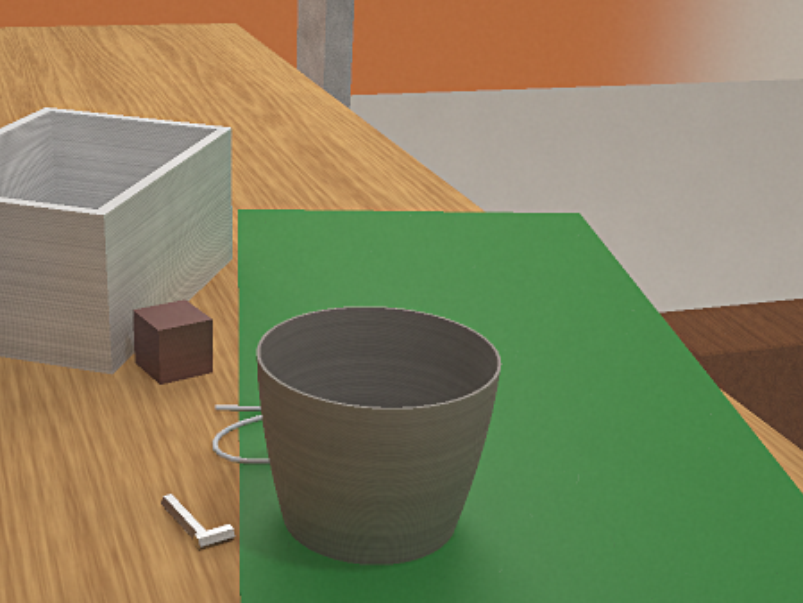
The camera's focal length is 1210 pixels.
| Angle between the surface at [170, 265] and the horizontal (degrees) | 90 |
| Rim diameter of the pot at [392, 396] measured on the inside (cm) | 11.2 |
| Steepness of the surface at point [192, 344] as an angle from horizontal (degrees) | 90 |
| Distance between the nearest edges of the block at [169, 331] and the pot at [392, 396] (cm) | 13.5 |
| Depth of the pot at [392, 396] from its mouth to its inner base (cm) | 8.6 |
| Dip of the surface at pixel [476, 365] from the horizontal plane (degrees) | 85 |
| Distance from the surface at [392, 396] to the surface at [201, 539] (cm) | 13.0 |
